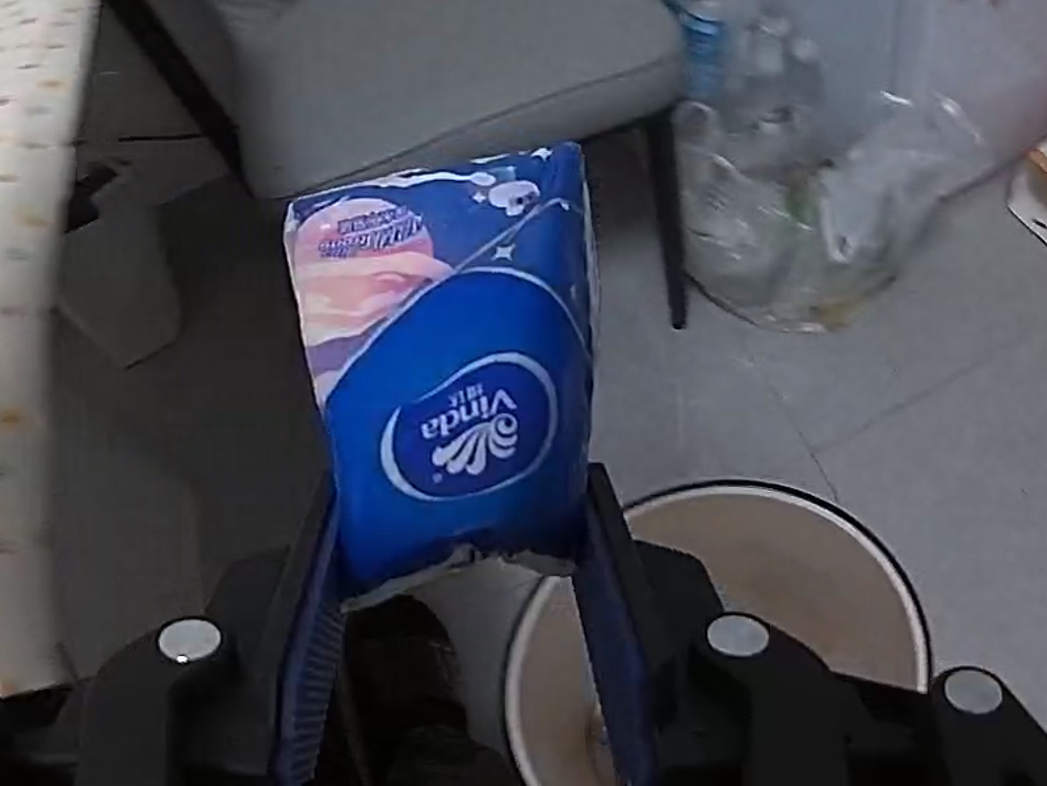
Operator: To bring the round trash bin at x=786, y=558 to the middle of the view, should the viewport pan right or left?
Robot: right
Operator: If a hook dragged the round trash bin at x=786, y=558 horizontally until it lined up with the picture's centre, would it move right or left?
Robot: left
